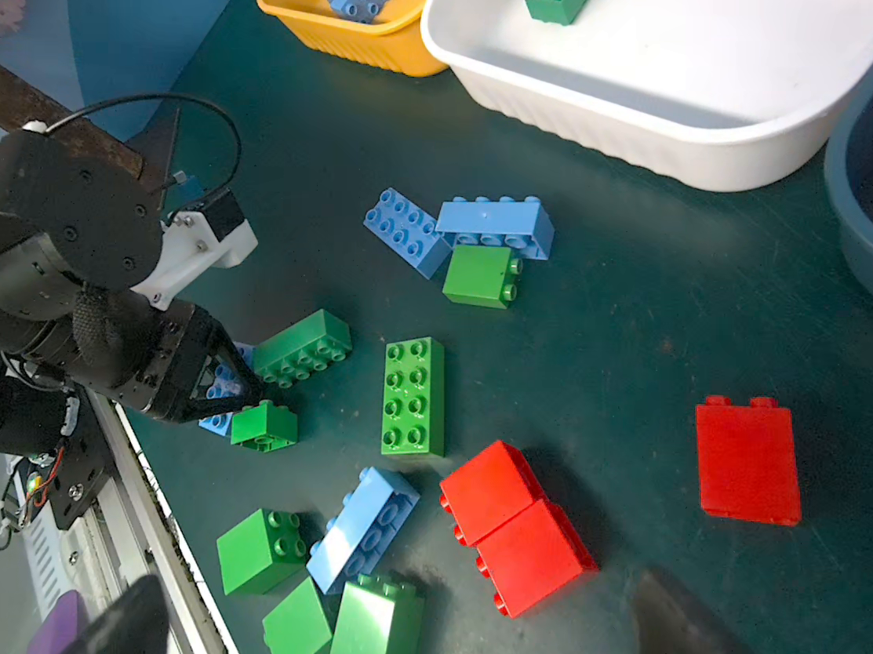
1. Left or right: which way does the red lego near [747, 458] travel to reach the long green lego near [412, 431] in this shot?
Left.
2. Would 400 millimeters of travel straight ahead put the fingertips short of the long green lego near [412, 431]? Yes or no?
No.
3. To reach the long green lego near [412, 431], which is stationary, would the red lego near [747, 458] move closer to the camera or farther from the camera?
Farther.
